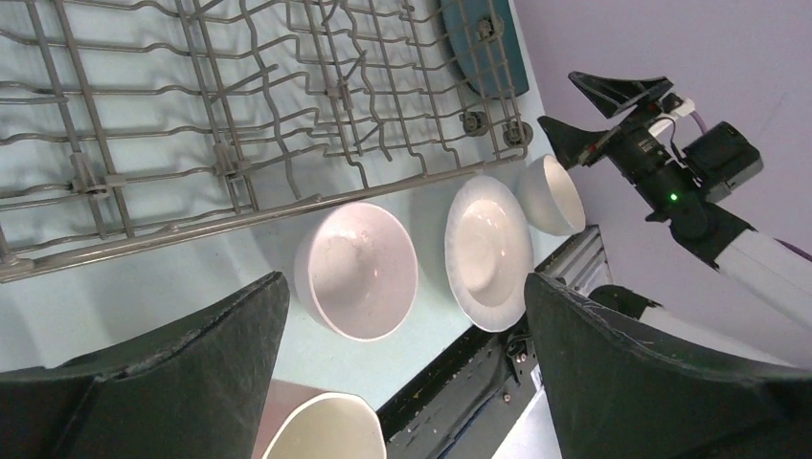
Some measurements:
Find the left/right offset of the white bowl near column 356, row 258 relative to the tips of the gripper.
45 mm left
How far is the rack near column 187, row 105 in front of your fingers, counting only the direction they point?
Around 175 mm
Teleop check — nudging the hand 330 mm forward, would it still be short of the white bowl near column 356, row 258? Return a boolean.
False
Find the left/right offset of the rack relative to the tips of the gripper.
156 mm left
